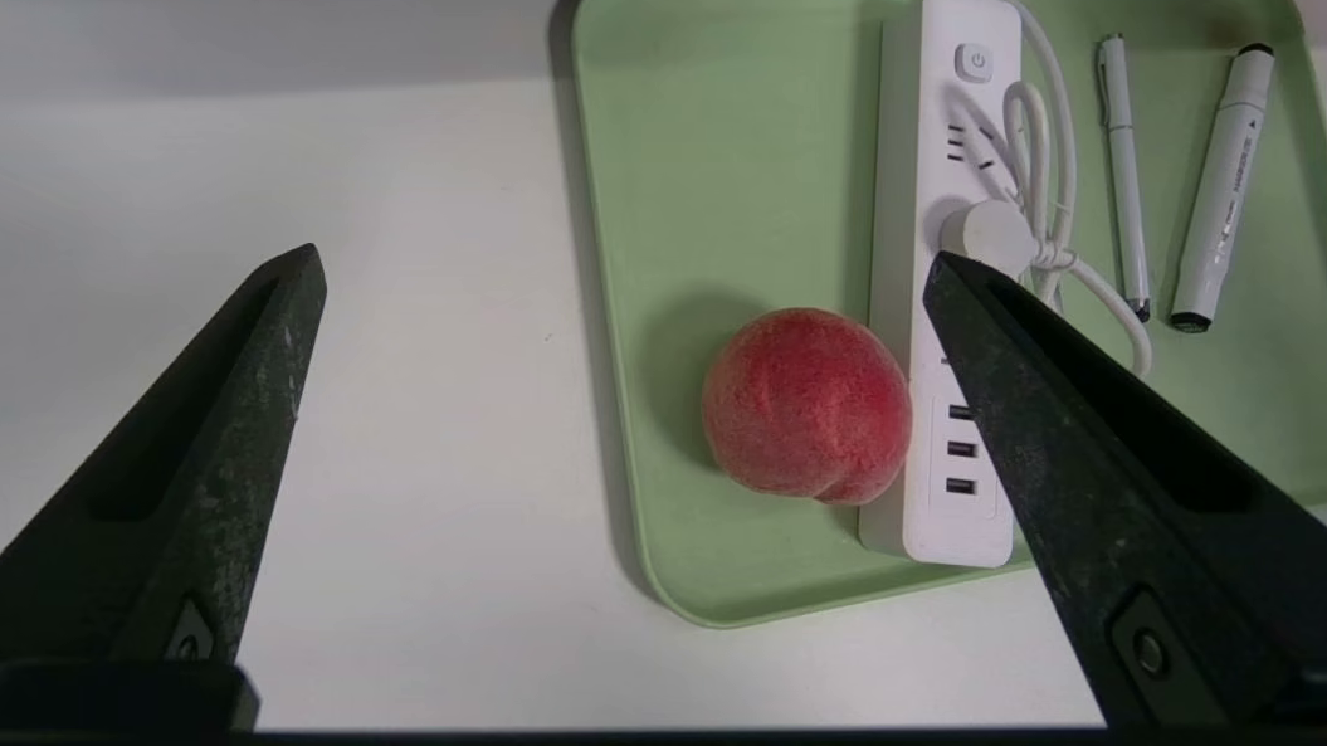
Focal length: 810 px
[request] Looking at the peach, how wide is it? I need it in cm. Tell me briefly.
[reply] Just about 7.0 centimeters.
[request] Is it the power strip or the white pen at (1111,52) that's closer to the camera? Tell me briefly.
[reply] The power strip is nearer the lens.
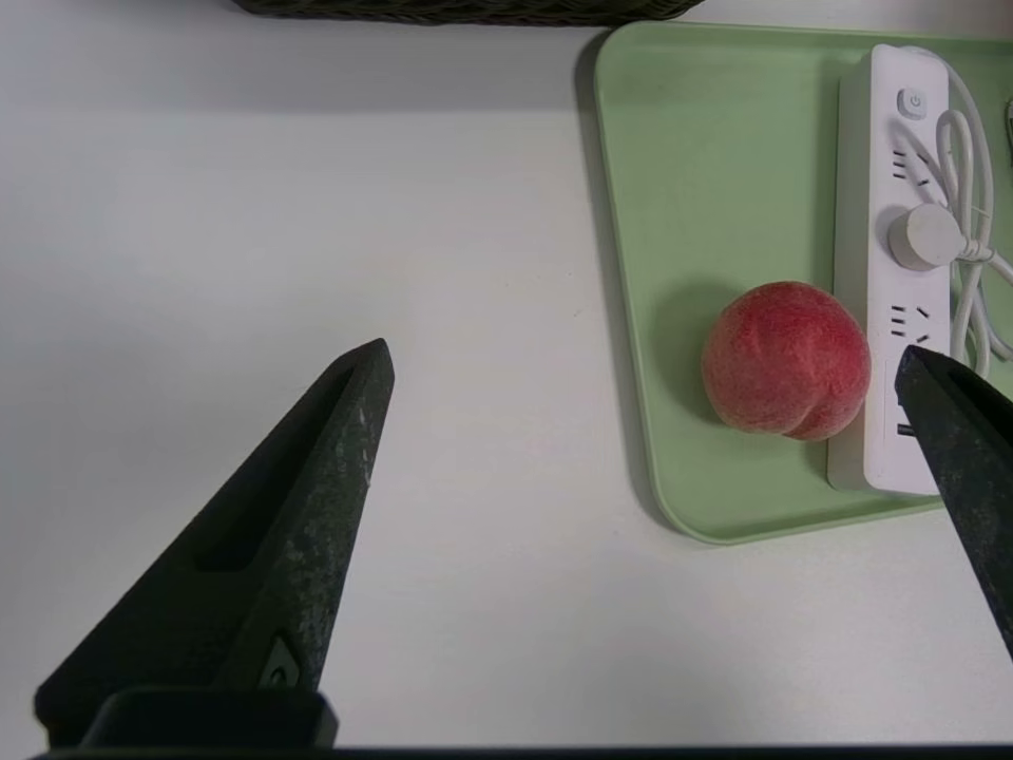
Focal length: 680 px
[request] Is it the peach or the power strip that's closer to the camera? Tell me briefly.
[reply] The peach is nearer the lens.
